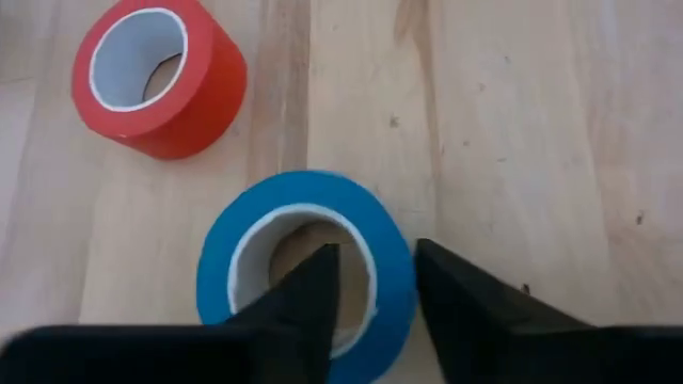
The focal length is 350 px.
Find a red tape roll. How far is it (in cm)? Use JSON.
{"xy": [145, 31], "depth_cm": 11.2}
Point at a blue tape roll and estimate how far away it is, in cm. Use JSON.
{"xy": [295, 197], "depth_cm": 8.9}
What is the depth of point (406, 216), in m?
0.102
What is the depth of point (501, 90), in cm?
10.3
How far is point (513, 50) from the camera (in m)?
0.104
